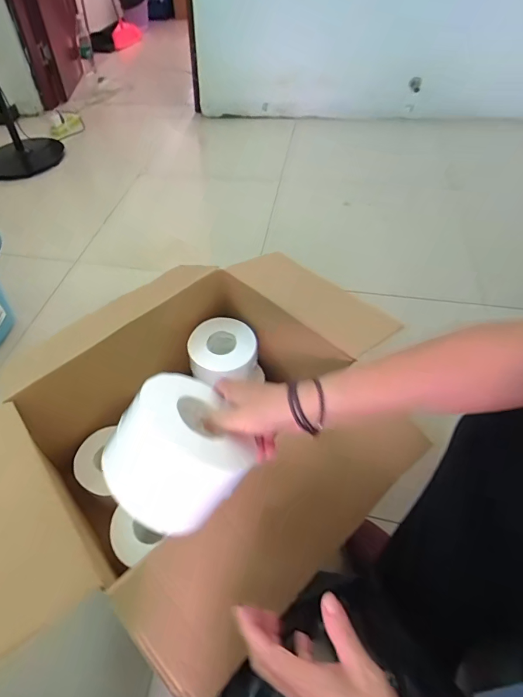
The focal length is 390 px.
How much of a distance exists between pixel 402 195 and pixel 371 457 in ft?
3.427

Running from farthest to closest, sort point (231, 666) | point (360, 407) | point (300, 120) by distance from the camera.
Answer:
point (300, 120)
point (231, 666)
point (360, 407)

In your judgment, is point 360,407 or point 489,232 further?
point 489,232

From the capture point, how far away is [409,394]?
36.5 cm

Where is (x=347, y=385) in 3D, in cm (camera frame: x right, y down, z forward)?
(7.0, 3.0, 37.3)

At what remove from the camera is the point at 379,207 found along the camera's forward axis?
133.5cm

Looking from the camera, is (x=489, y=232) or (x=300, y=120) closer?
(x=489, y=232)

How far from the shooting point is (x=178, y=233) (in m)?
1.455

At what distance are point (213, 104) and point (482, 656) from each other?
1.887 metres

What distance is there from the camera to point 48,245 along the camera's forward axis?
56.36 inches

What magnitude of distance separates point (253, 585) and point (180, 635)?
0.100 metres

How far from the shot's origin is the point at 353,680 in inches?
12.41

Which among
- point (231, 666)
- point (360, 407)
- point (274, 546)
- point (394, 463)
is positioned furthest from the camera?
point (394, 463)

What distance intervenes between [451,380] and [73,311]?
0.933 metres

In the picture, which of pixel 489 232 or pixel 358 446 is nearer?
pixel 358 446

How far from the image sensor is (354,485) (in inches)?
22.35

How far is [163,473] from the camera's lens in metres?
0.362

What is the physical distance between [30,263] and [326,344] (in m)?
1.014

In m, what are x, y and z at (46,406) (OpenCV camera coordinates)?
(-0.350, 0.091, 0.581)

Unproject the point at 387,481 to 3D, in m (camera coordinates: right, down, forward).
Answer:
(0.157, 0.175, 0.581)

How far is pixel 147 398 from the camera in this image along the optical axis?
1.249 ft

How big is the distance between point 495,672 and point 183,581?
1.075 ft

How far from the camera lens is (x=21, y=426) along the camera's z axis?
1.701 feet
